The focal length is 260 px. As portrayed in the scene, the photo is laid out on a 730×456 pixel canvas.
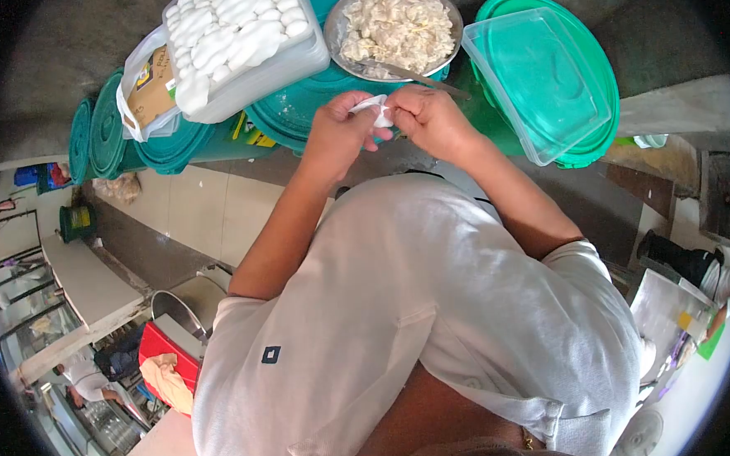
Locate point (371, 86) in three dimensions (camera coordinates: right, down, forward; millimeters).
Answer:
(13, -278, 446)

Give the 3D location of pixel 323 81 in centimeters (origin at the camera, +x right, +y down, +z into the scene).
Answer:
(-8.3, -29.0, 44.0)

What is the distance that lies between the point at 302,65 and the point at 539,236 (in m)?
0.458

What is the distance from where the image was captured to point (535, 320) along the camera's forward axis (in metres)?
0.152

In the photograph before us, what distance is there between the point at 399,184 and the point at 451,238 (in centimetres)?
11.9

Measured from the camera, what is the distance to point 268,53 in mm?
317

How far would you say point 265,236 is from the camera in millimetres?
313

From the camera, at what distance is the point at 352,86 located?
0.449 m

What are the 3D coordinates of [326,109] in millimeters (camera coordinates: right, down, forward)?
(-47, -140, 277)

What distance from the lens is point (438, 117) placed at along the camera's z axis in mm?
255

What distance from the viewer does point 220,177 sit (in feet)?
4.736

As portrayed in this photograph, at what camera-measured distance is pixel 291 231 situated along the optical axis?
0.302 metres

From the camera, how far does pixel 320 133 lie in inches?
10.84

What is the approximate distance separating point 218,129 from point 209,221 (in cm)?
127.3

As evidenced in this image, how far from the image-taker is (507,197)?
0.914 feet
